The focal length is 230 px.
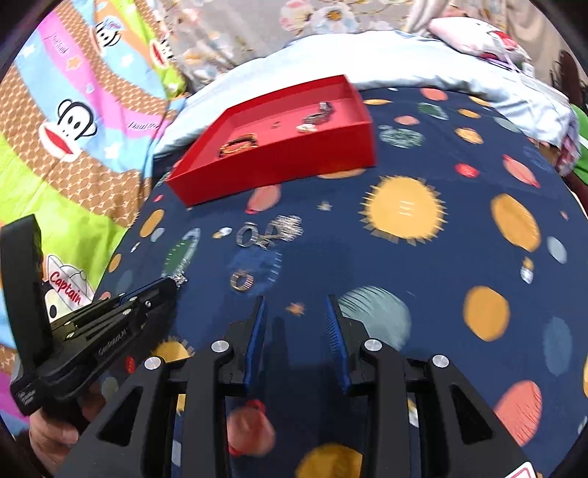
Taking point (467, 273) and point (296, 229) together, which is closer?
point (467, 273)

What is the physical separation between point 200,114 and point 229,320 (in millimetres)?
550

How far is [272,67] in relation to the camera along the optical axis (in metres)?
0.677

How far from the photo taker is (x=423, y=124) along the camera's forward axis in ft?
0.763

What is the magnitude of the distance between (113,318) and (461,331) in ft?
0.697

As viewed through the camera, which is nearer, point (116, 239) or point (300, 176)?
point (300, 176)

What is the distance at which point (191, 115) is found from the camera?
1.678ft

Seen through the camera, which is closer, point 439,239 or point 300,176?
point 439,239

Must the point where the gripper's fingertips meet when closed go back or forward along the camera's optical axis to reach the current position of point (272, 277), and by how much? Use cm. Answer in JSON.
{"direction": "forward", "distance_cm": 4.6}

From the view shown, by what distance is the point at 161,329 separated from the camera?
0.178 meters

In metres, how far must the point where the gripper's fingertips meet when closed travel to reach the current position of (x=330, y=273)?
0.044

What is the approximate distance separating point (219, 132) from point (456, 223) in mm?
386

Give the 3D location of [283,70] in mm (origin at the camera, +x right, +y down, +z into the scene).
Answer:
(-36, -545, 544)

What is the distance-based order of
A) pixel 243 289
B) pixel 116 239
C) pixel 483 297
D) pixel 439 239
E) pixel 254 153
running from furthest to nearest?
pixel 116 239
pixel 254 153
pixel 243 289
pixel 439 239
pixel 483 297

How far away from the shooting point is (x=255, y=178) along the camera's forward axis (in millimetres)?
235

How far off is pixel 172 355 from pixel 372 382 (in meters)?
0.167

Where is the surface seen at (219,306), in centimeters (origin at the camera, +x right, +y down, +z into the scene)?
(-6.1, 4.8, 17.4)

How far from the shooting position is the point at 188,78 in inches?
32.25

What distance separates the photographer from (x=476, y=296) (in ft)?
0.365

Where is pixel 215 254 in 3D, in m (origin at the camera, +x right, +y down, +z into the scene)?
(-0.077, 0.007, 0.211)

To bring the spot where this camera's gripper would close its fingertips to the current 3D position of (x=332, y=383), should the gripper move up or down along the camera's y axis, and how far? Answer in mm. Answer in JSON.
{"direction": "down", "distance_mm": 44}

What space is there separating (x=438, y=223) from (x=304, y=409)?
0.161 metres

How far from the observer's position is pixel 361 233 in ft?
0.561

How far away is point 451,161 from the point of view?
0.181 meters

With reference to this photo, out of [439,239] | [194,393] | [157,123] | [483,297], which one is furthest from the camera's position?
[157,123]

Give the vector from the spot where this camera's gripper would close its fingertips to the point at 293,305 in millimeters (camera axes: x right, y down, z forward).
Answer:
(-2, 4, 26)

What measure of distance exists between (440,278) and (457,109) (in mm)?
307
